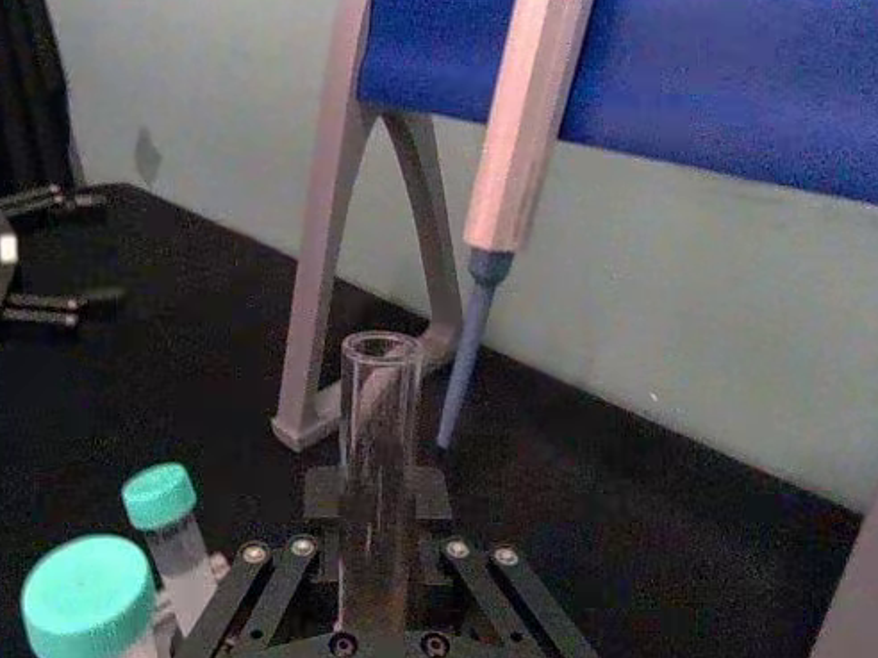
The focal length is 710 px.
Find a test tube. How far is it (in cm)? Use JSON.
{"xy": [90, 591], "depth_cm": 18.9}
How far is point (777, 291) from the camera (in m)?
0.366
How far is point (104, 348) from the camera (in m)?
0.546
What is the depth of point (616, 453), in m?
0.410
